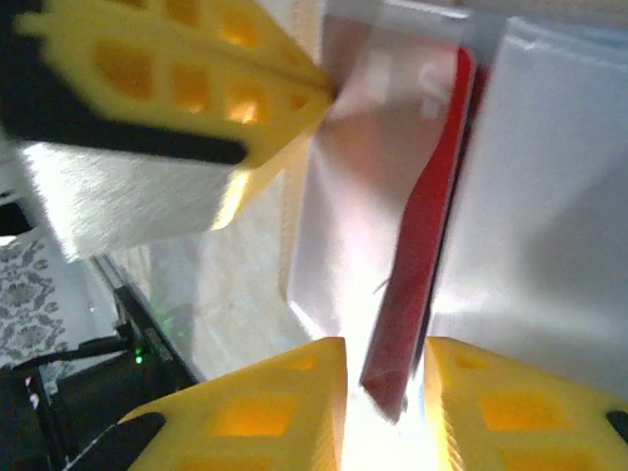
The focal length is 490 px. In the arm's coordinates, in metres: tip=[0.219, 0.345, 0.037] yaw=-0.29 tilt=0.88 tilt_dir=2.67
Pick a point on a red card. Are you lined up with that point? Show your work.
Red card: pixel (420, 247)
Going straight down, the gripper lands at: (455, 322)
Error right in the image ≈ -0.010 m
Error up in the image ≈ 0.016 m
Image right, in the arm's axes = (cos(yaw), sin(yaw)) = (cos(-0.29), sin(-0.29)) = (0.958, -0.286)
Image up, in the arm's axes = (-sin(yaw), cos(yaw)) = (0.286, 0.958)
Move = error right * image right + error up * image up = -0.010 * (0.958, -0.286) + 0.016 * (0.286, 0.958) = (-0.005, 0.018) m
Goal = tip + move = (0.219, 0.345) + (-0.005, 0.018) = (0.214, 0.363) m
Length of the move = sqrt((-0.005)^2 + 0.018^2) = 0.019 m
Lined up (within 0.02 m)? 0.019 < 0.02, so yes
